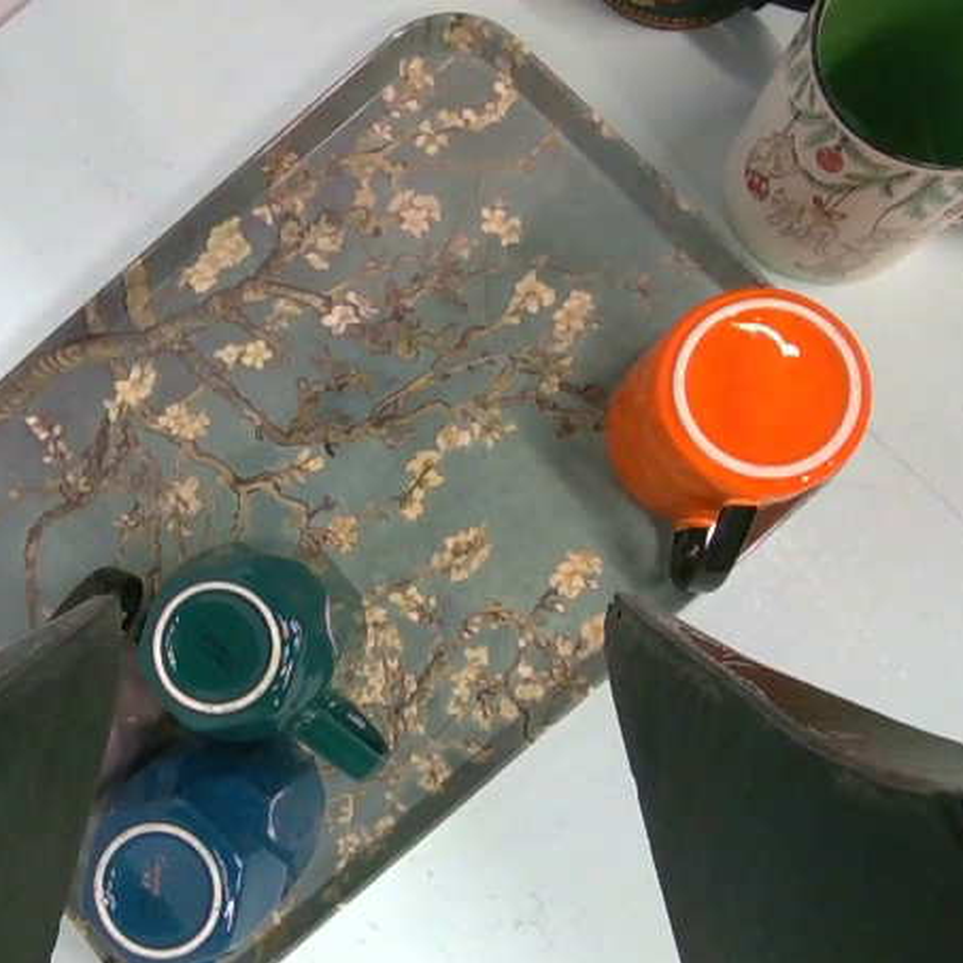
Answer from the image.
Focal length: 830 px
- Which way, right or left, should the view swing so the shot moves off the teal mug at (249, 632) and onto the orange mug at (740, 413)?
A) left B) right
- B
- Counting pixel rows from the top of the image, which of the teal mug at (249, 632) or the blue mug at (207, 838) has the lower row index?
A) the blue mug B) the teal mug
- B
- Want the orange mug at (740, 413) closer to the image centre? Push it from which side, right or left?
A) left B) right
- B
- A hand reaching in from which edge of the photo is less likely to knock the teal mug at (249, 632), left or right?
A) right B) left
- A
